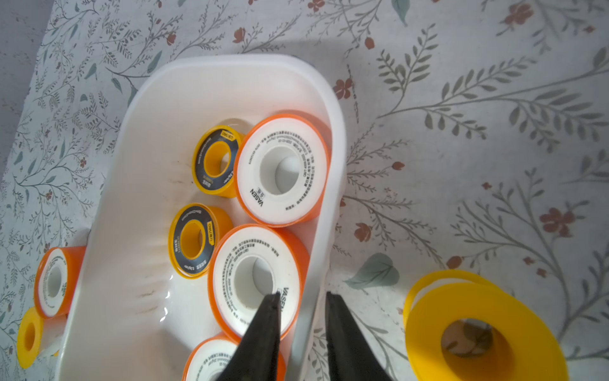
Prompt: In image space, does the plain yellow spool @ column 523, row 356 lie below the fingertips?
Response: yes

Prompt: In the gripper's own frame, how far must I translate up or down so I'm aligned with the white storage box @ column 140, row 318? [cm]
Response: down 8.7 cm

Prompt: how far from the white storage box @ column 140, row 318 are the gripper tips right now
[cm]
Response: 17.1 cm

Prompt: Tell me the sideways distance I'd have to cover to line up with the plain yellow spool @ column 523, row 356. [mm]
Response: right 93 mm

